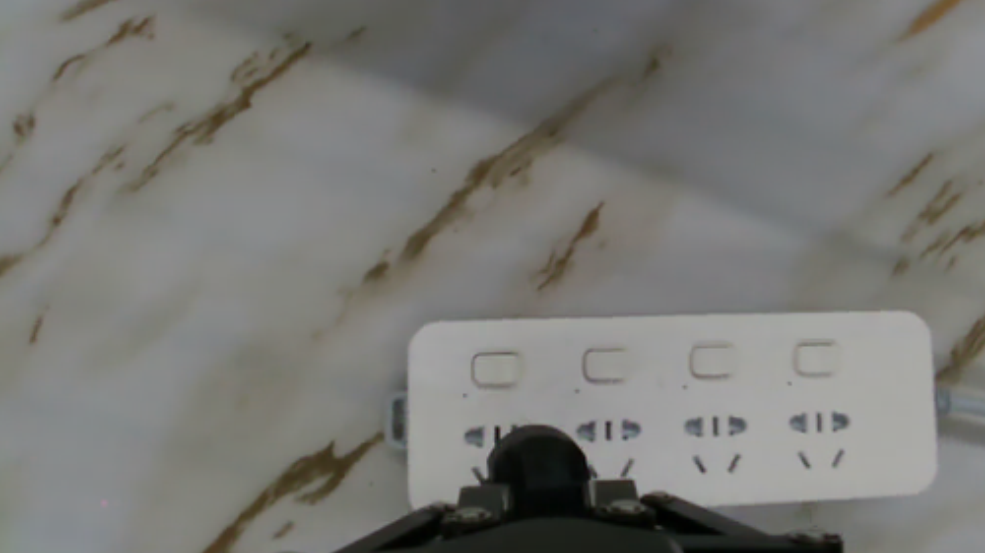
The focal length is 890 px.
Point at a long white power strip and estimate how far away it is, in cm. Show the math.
Pixel: (749, 408)
Edges: (409, 416), (935, 405)
Size in the image = √((935 − 409)² + (416 − 405)²) = 526 px
Actual size ≈ 20.6 cm
Distance from the camera = focal length × actual size ÷ size in the image = 890 × 20.6 ÷ 526 = 34.9 cm
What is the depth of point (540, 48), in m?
0.369
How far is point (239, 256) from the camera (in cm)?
34.5
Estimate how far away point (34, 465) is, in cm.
32.8
